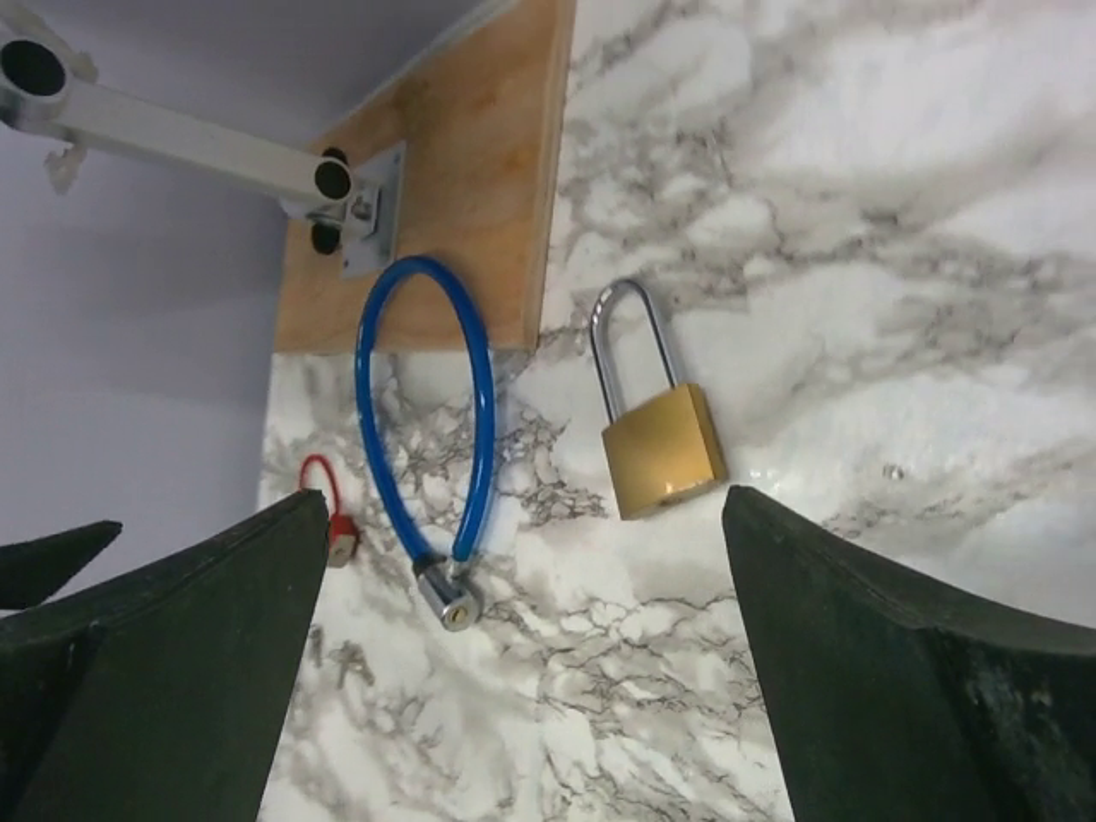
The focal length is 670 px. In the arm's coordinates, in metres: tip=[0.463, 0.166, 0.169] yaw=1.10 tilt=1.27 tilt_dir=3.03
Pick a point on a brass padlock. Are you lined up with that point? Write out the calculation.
Brass padlock: pixel (663, 454)
Where the gripper would land if lowered vertically: (851, 526)
Offset right in the picture ≈ -0.072 m
Offset up in the picture ≈ 0.035 m
Picture right, in the arm's axes = (cos(yaw), sin(yaw)) = (cos(1.10), sin(1.10)) = (0.454, 0.891)
Picture up, in the arm's axes = (-sin(yaw), cos(yaw)) = (-0.891, 0.454)
Move = offset right × picture right + offset up × picture up = -0.072 × (0.454, 0.891) + 0.035 × (-0.891, 0.454) = (-0.064, -0.048) m
Goal = tip + move = (0.463, 0.166) + (-0.064, -0.048) = (0.399, 0.118) m
Distance to move = √((-0.064)² + (-0.048)²) = 0.080 m
Lined up (within 0.02 m)? 0.080 ≥ 0.02, so no
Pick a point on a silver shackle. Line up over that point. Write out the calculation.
Silver shackle: pixel (625, 283)
Where the gripper would land if lowered vertically: (851, 526)
Offset right in the picture ≈ -0.091 m
Offset up in the picture ≈ 0.124 m
Picture right, in the arm's axes = (cos(yaw), sin(yaw)) = (cos(1.10), sin(1.10)) = (0.454, 0.891)
Picture up, in the arm's axes = (-sin(yaw), cos(yaw)) = (-0.891, 0.454)
Move = offset right × picture right + offset up × picture up = -0.091 × (0.454, 0.891) + 0.124 × (-0.891, 0.454) = (-0.152, -0.025) m
Goal = tip + move = (0.463, 0.166) + (-0.152, -0.025) = (0.311, 0.141) m
Distance to move = √((-0.152)² + (-0.025)²) = 0.154 m
Lined up to begin with (within 0.02 m)? 0.154 ≥ 0.02, so no
